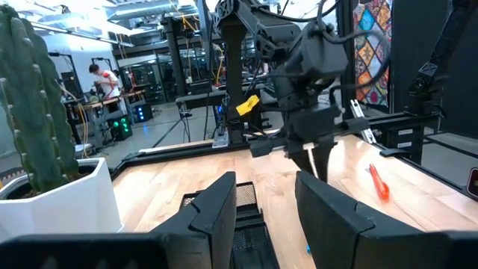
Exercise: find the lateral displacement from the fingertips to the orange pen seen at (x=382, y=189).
Should be 24.0 centimeters to the right.
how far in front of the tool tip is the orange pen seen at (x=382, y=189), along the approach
Something like 27.3 centimeters.
